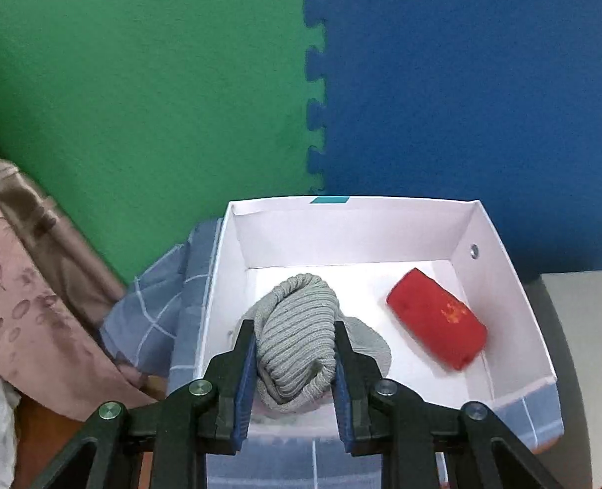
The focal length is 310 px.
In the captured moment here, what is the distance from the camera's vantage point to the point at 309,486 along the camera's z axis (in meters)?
0.22

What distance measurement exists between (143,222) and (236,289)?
0.32 m

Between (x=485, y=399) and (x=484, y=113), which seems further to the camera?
(x=484, y=113)

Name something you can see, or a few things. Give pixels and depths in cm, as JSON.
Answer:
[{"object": "white box", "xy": [513, 291], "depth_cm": 25.7}]

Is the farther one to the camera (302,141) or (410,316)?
(302,141)

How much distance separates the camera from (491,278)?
0.995 feet

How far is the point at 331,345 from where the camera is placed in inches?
4.34

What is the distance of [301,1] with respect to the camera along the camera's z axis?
10.73 inches

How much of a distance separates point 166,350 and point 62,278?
331 millimetres

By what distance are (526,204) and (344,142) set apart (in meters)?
0.39

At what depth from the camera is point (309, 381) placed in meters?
0.11

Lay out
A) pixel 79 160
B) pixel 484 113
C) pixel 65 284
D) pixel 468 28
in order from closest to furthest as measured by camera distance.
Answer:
pixel 468 28, pixel 484 113, pixel 79 160, pixel 65 284

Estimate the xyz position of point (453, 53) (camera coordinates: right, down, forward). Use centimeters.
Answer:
(19.7, -24.6, 30.2)

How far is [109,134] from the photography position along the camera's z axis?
0.41 m

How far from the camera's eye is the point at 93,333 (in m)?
0.53

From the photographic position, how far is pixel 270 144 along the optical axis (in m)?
0.43

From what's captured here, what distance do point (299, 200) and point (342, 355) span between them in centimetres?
24.8

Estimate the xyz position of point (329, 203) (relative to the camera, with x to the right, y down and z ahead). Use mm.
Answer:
(31, -45, 333)
